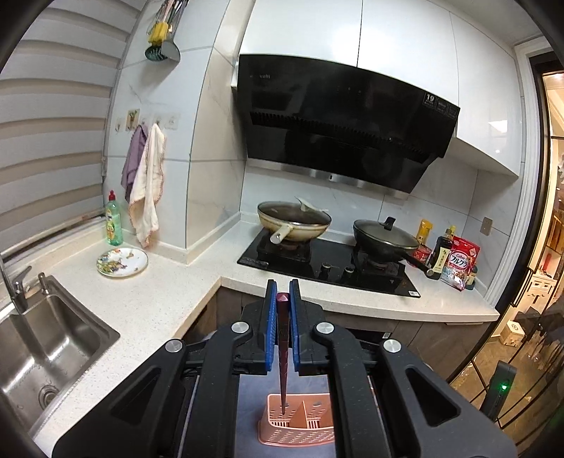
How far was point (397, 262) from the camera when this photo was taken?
2.880ft

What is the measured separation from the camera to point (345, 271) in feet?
2.615

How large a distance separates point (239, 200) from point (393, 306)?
95.3cm

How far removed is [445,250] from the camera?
85.6 cm

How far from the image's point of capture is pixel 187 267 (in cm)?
69.7

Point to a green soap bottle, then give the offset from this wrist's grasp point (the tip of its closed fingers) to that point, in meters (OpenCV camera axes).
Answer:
(114, 225), offset (-0.674, -0.048, 0.544)

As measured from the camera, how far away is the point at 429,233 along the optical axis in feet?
3.673

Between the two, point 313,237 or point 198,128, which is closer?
point 198,128

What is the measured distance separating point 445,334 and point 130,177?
1.387 meters

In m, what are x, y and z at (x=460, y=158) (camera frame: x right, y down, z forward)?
(1.017, -0.406, 0.882)

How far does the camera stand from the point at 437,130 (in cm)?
63.5

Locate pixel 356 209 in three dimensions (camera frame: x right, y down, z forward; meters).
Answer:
(0.407, -0.108, 1.158)

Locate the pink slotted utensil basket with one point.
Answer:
(299, 422)

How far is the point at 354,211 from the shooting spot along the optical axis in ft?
3.812

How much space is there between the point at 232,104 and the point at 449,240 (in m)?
1.192

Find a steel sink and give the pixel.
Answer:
(46, 352)

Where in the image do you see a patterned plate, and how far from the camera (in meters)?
[122, 261], 0.605 meters

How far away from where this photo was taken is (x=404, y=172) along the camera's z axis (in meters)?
0.927

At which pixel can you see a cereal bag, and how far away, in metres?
(461, 262), 0.828 metres

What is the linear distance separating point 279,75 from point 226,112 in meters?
0.255

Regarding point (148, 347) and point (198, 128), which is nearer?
point (148, 347)

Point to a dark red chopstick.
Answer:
[282,352]

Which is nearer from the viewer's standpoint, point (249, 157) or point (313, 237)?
point (313, 237)
